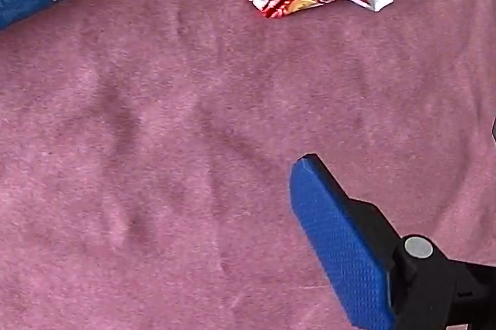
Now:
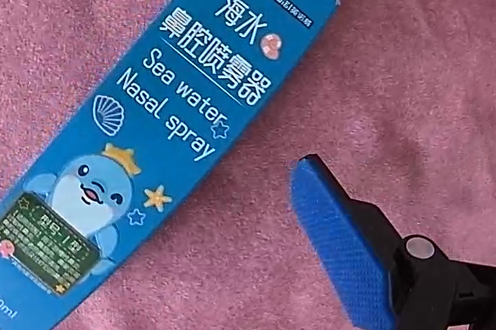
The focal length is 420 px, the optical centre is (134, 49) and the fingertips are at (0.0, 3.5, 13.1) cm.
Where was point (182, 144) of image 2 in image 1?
out of view
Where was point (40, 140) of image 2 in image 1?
out of view
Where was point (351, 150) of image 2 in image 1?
[74, 90]
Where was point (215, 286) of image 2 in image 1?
out of view
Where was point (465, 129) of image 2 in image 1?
[188, 130]
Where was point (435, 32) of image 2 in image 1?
[182, 41]
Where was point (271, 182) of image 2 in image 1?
[10, 84]
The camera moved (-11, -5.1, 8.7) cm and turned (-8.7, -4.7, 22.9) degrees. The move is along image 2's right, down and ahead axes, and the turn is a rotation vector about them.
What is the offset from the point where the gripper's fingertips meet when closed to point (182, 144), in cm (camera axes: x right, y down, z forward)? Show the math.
Match in image 1: out of view, so can't triangulate
Estimated depth ≈ 13.1 cm
Right of the camera = (x − centre x) × depth ÷ focal length = (182 − 134) × 13.1 ÷ 420 = 1.5 cm
Down from the camera = (y − centre y) × depth ÷ focal length = (144 − 49) × 13.1 ÷ 420 = 3.0 cm
Offset = (right, down, depth) − fingertips = (1.5, 3.0, 13.1) − (0.0, 3.5, 13.1) = (1.5, -0.5, 0.0) cm
Between the fingers? yes
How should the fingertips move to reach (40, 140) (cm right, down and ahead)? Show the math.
Match in image 1: out of view, so can't triangulate
Estimated depth ≈ 17.9 cm
Right of the camera ≈ -4.1 cm
Down from the camera ≈ 4.0 cm
Offset = (right, down, depth) − fingertips = (-4.1, 4.0, 17.9) − (0.0, 3.5, 13.1) = (-4.1, 0.5, 4.8) cm
Between the fingers? no
